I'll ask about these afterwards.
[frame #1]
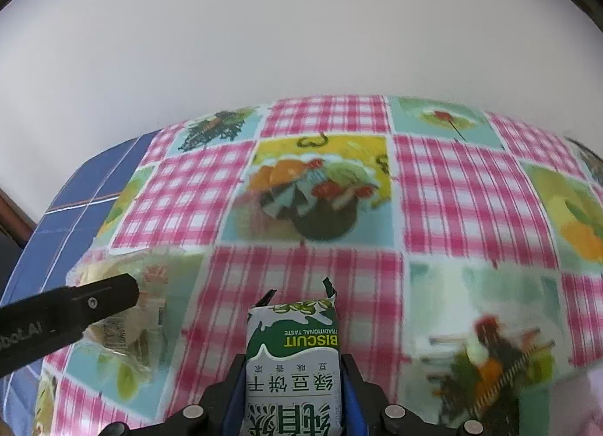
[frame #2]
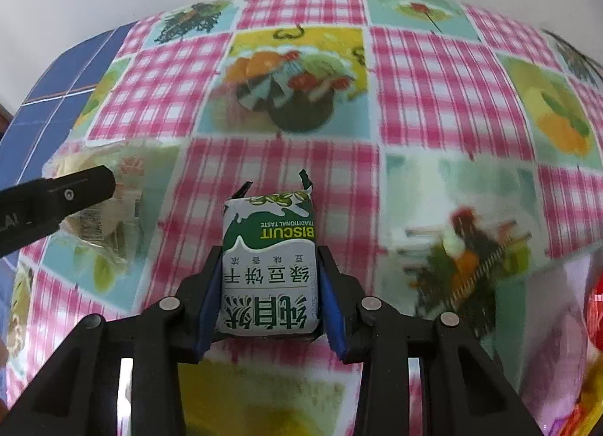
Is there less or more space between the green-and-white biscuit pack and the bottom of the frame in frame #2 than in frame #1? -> more
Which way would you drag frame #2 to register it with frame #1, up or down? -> down
